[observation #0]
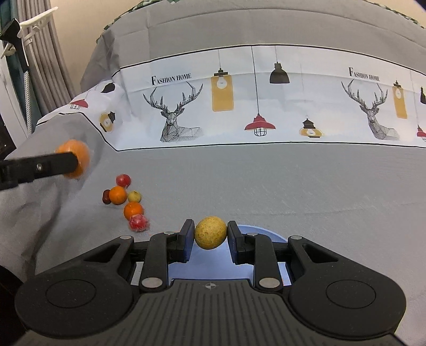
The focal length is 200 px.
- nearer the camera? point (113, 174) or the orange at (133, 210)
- That would be the orange at (133, 210).
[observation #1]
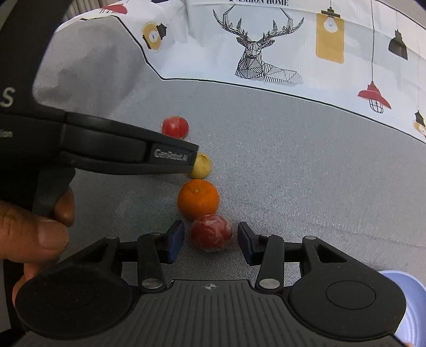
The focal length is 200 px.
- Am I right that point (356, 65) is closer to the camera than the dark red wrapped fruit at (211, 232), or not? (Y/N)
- N
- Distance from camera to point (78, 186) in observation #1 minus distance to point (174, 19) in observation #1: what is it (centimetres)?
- Looks like -12.8 cm.
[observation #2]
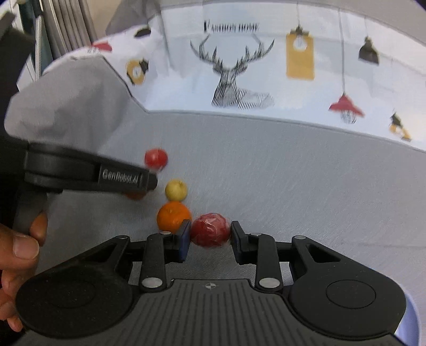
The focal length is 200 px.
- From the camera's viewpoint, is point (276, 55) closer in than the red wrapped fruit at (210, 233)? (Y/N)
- N
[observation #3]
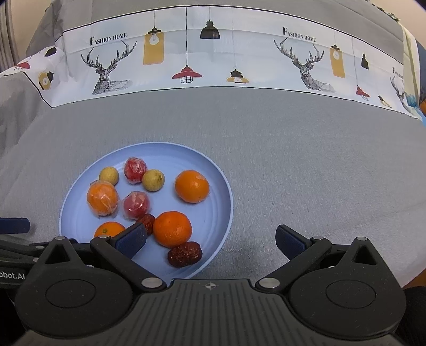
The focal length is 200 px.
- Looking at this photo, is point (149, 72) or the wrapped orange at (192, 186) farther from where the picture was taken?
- Point (149, 72) lies farther out.
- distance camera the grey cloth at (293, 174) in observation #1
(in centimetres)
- 19.8 cm from the camera.
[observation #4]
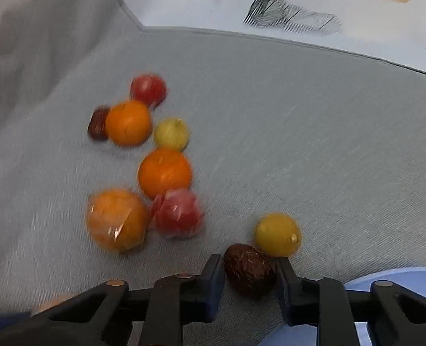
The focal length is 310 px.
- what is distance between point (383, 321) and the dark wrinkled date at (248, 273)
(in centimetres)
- It comes to 8.5 cm.
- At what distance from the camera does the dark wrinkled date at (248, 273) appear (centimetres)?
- Depth: 14.8 cm.
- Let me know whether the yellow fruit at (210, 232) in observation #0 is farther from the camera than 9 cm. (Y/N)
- Y
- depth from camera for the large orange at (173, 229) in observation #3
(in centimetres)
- I'd estimate 17.9 cm.
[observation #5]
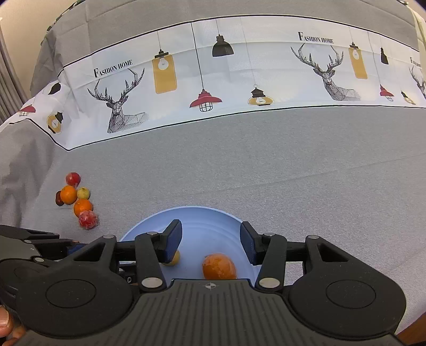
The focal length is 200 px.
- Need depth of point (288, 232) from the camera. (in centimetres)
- It's roughly 23.9 cm from the lens.
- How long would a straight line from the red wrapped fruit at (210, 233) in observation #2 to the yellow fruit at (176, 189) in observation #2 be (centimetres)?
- Around 10.4 cm, point to point.
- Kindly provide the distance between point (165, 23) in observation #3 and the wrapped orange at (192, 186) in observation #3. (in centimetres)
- I'd say 53.8 cm.
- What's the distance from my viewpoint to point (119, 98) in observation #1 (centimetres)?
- Roughly 28.6 cm.
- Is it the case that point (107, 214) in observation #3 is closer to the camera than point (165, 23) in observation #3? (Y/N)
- Y
